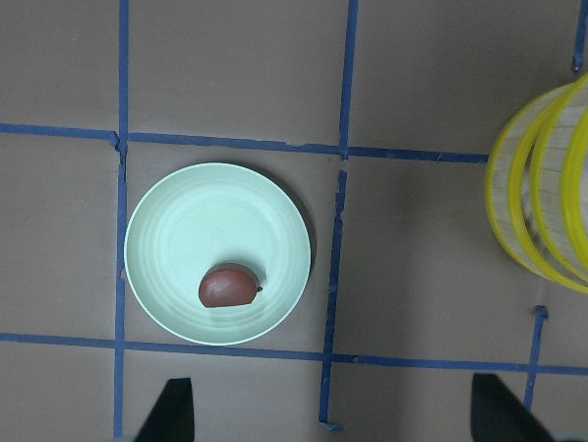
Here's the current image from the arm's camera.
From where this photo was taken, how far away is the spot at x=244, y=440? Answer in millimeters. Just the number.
546

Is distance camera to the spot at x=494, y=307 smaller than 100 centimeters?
yes

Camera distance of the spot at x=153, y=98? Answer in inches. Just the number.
19.6

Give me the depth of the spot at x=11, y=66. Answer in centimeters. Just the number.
49.4

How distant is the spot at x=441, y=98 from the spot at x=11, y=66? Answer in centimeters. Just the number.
46.9

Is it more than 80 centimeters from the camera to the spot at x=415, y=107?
no

